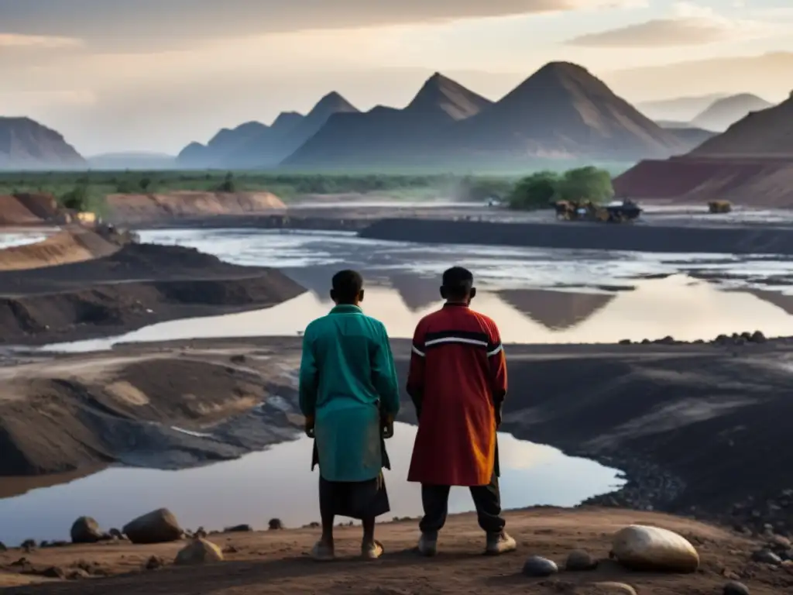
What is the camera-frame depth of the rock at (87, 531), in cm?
1120.3
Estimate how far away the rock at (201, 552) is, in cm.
838.3
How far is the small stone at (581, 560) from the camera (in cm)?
746.1
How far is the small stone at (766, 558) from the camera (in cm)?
859.4
